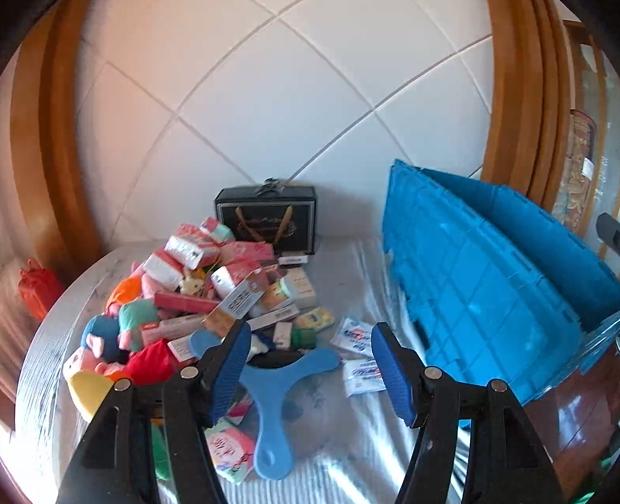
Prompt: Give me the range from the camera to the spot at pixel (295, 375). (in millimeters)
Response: Close to 361 millimetres.

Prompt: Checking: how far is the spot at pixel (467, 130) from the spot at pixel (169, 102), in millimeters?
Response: Roughly 924 millimetres in a straight line.

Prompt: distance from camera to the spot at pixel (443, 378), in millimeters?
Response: It's about 70 millimetres away.

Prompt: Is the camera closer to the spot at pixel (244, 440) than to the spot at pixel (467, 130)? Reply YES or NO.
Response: YES.

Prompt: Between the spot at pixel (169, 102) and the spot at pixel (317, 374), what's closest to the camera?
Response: The spot at pixel (317, 374) is closer to the camera.

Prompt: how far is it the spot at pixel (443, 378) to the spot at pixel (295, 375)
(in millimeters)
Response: About 338 millimetres apart.

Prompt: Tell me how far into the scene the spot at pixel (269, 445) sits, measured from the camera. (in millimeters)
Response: I'd estimate 248 millimetres.

